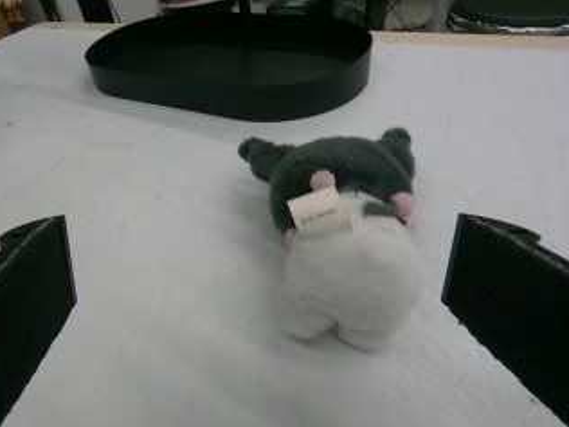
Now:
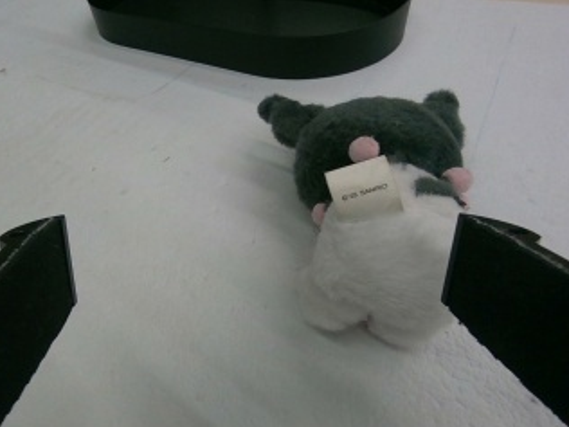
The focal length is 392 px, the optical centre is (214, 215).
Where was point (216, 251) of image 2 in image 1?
[205, 276]
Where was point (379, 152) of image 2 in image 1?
[335, 183]
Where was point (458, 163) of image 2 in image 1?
[406, 189]
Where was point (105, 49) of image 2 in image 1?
[102, 101]
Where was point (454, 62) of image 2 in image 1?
[412, 101]
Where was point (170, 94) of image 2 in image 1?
[161, 140]
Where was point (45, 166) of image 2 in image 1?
[50, 208]
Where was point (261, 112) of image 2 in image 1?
[241, 153]
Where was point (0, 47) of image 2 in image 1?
[6, 103]
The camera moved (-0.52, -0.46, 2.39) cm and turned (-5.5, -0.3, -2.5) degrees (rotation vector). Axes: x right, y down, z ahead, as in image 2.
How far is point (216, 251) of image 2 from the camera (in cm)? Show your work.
In image 1: (205, 276)
Lens distortion: small
With the camera's turn undone = (205, 276) rotated by (5.5, 0.3, 2.5) degrees = (205, 238)
Shift in y = 238 - 251 = -13 px
Pixels from centre = 238 - 215 = 23 px
Depth = (focal length * move down - pixels from centre * move ahead) / shift = (392 * (-0.46) - 23 * 2.39) / (-13) = (-180.32 - 54.97) / (-13) = -235.29 / (-13) = 18.1 cm
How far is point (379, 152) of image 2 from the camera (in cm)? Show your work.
In image 1: (335, 183)
Lens distortion: small
With the camera's turn undone = (335, 183) rotated by (5.5, 0.3, 2.5) degrees = (341, 150)
Shift in x = 341 - 379 = -38 px
Pixels from centre = 341 - 214 = 127 px
Depth = (focal length * move right - pixels from centre * move ahead) / shift = (392 * (-0.52) - 127 * 2.39) / (-38) = (-203.84 - 303.53) / (-38) = -507.37 / (-38) = 13.4 cm
